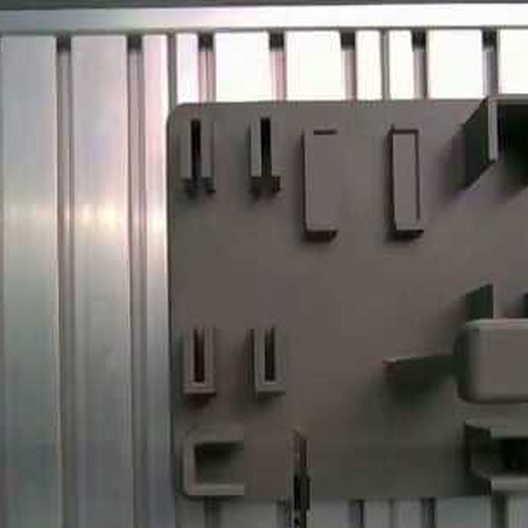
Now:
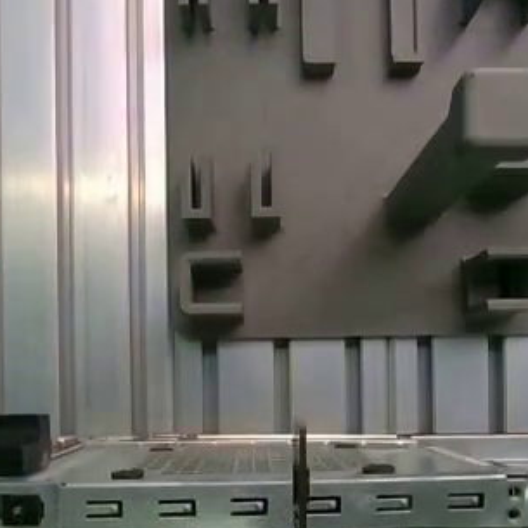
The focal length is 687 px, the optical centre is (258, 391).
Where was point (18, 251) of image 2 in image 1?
[21, 409]
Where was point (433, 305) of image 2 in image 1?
[436, 469]
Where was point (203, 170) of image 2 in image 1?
[206, 340]
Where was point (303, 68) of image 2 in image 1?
[306, 232]
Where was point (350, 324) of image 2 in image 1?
[353, 491]
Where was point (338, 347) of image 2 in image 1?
[341, 506]
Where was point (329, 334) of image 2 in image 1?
[333, 500]
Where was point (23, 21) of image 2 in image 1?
[24, 179]
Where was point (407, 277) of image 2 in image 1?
[410, 438]
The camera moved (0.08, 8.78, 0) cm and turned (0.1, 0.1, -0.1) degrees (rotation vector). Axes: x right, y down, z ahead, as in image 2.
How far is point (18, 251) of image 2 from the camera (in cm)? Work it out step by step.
Match in image 1: (21, 409)
Lens distortion: small
Corrected for the turn = (21, 409) rotated by (-0.1, -0.1, 0.1) degrees = (20, 410)
Disparity in y = 410 - 251 = 159 px
Pixels from centre = 410 - 391 = 19 px
Depth = (focal length · move down - pixels from centre · move ahead) / disparity = (687 · 8.78 - 19 · 0) / 159 = (6031.86 - 0) / 159 = 6031.86 / 159 = 37.9 cm
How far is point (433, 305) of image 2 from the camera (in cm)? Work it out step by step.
Match in image 1: (436, 469)
Lens distortion: small
Corrected for the turn = (436, 469) rotated by (-0.1, -0.1, 0.1) degrees = (435, 470)
Disparity in y = 470 - 305 = 165 px
Pixels from centre = 470 - 391 = 79 px
Depth = (focal length · move down - pixels from centre · move ahead) / disparity = (687 · 8.78 - 79 · 0) / 165 = (6031.86 - 0) / 165 = 6031.86 / 165 = 36.6 cm
